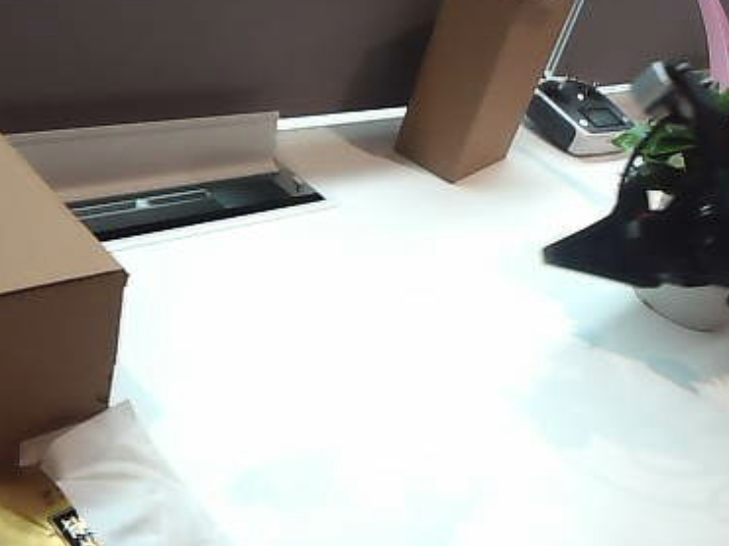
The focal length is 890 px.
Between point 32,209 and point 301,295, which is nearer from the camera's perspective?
point 32,209

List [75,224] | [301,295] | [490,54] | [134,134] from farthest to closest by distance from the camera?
[490,54]
[134,134]
[301,295]
[75,224]

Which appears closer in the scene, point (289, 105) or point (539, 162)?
point (289, 105)

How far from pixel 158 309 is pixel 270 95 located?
1.242 ft

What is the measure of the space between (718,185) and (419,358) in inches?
13.92

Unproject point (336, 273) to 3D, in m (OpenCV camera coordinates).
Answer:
(-0.027, 0.001, 0.874)

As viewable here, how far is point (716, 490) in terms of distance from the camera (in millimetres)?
765

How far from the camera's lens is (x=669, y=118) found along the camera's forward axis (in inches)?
20.73

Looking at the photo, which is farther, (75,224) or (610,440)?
(610,440)

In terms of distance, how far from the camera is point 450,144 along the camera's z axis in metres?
1.116

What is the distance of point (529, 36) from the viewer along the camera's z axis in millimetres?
1073

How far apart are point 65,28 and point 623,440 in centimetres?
61.0

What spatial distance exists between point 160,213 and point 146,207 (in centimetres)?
1.5

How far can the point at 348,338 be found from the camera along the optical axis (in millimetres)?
787

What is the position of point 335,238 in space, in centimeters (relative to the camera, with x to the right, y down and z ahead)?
(-3.0, -3.5, 92.9)

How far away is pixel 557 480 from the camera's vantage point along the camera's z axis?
711 millimetres

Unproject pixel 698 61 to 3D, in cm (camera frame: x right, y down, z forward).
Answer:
(63.8, -40.1, 173.4)

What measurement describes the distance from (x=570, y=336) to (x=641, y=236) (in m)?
0.434

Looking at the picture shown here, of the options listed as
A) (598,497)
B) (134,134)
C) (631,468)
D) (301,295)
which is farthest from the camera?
(134,134)

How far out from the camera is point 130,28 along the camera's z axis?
854mm

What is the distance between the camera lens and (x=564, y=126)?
4.407ft

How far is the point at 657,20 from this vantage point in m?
1.546

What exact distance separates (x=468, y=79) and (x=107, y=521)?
2.466ft
